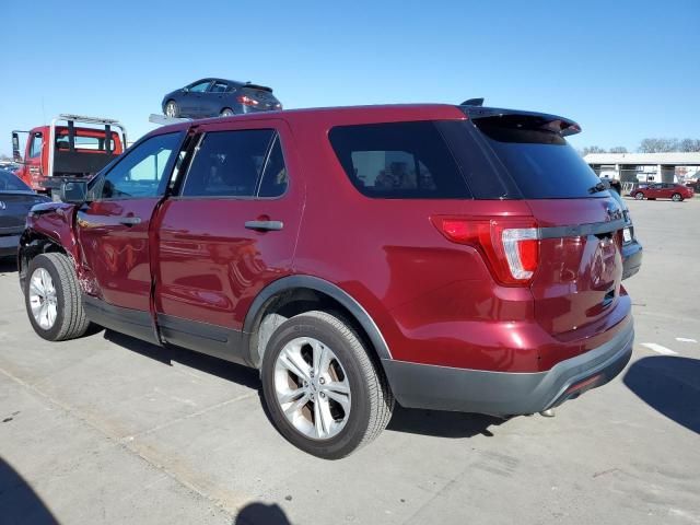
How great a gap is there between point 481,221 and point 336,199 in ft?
2.62

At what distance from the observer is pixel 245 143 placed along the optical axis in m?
3.46

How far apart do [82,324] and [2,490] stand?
237cm

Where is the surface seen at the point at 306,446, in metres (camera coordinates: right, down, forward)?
(-0.24, 1.01, 3.04)

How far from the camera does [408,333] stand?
2598 millimetres

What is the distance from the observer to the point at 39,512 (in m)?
2.52

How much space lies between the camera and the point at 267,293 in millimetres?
3084

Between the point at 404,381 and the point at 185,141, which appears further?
the point at 185,141

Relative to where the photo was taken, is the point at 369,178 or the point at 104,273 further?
the point at 104,273

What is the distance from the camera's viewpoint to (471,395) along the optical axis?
2.51 metres

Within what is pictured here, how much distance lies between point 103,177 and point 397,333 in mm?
3068

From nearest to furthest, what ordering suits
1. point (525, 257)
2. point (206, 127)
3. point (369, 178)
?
point (525, 257) < point (369, 178) < point (206, 127)

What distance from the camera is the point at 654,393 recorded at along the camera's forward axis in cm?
399

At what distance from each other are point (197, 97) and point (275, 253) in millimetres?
9685

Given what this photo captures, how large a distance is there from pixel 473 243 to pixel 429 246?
20 cm

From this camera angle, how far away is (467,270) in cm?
242

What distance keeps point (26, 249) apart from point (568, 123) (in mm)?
4919

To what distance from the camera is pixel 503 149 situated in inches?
104

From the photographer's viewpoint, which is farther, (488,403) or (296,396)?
(296,396)

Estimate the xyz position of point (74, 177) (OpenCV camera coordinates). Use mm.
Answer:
(-6097, -1879, 12266)

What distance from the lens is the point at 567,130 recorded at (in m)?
3.33

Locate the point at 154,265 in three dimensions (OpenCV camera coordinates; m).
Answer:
(-1.32, 0.02, 3.75)

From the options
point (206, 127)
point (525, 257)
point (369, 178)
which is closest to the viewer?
point (525, 257)
